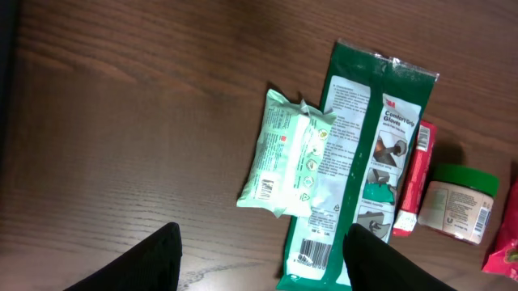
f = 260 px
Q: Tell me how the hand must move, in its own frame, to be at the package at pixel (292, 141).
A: 3.3 centimetres to the right, 4.6 centimetres down, 18.2 centimetres forward.
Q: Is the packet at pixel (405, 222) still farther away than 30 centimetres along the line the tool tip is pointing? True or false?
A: False.
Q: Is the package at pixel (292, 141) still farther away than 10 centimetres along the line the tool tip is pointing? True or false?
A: True.
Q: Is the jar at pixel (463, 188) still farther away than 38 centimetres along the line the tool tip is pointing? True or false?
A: False.
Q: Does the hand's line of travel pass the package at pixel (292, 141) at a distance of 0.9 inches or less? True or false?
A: False.
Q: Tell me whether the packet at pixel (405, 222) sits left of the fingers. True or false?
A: False.
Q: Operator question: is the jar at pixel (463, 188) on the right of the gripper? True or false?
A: True.
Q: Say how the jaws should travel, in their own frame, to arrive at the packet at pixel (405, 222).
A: 18.9 centimetres to the right, 16.8 centimetres down, 19.2 centimetres forward.
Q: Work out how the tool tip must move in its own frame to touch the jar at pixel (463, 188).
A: 23.5 centimetres to the right, 10.6 centimetres down, 18.0 centimetres forward.
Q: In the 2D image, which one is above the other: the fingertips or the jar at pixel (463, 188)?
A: The jar at pixel (463, 188).
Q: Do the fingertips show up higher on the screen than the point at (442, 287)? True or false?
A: True.
